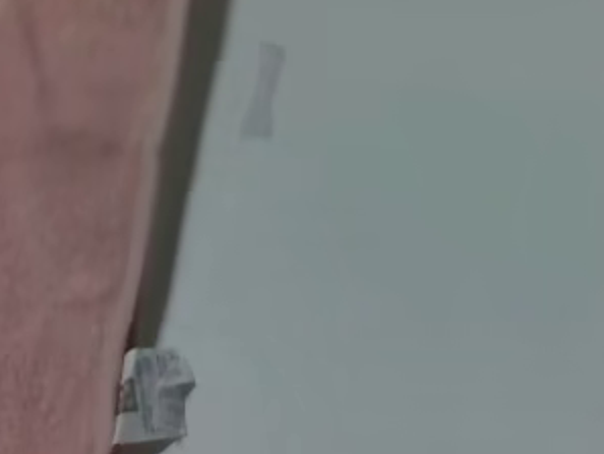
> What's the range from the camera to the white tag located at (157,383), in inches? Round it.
15 in
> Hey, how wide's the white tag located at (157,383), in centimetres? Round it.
2 cm
